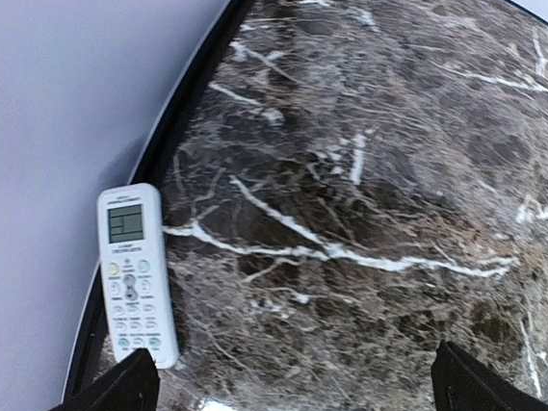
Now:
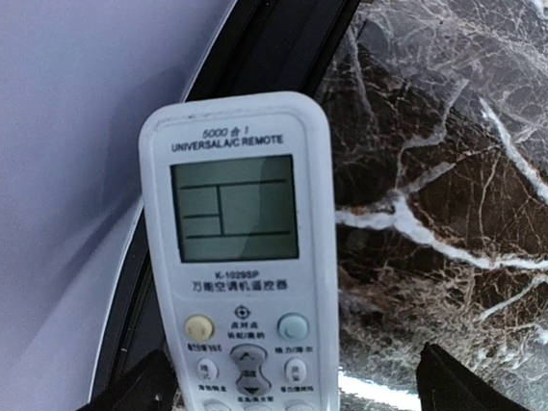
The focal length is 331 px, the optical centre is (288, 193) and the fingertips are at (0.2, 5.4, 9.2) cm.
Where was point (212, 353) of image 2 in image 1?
[117, 280]
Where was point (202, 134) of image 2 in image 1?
[116, 198]
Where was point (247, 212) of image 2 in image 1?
[130, 224]
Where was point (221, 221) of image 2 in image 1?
[122, 228]
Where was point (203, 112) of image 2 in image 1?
[116, 191]
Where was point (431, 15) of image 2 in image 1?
[209, 142]
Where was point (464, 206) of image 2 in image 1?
[225, 223]
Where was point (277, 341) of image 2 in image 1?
[139, 272]
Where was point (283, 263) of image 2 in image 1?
[140, 241]
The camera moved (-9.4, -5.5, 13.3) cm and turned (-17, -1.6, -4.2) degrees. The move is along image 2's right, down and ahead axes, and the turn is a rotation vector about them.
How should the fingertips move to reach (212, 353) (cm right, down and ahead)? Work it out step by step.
Match in image 1: (117, 280)
Lens distortion: large, but it mostly cancels out here
With the camera's turn undone = (117, 280) rotated by (17, 1.6, 4.2) degrees = (131, 168)
Disparity in y = 168 - 353 = -185 px
Pixels from centre = 168 - 193 = -25 px
Depth = (focal length * move down - pixels from centre * move ahead) / disparity = (331 * (-5.5) - (-25) * 13.3) / (-185) = (-1820.5 - (-332.5)) / (-185) = -1488 / (-185) = 8.0 cm
Right of the camera ≈ -2.1 cm
Down from the camera ≈ 4.3 cm
From the fingertips = (right, down, depth) - fingertips = (-2.1, 4.3, 8.0) - (0.2, 5.4, 9.2) = (-2.3, -1.1, -1.2) cm
Between the fingers? maybe
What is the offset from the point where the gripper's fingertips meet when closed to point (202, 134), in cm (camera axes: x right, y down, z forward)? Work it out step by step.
Match in image 1: (116, 198)
Lens distortion: too large to triangulate
Depth ≈ 7.6 cm
Right of the camera = (x - centre x) * depth / focal length = (202 - 288) * 7.6 / 331 = -2.0 cm
Down from the camera = (y - centre y) * depth / focal length = (134 - 193) * 7.6 / 331 = -1.4 cm
From the fingertips = (right, down, depth) - fingertips = (-2.0, -1.4, 7.6) - (0.2, 5.4, 9.2) = (-2.2, -6.8, -1.6) cm
Between the fingers? no
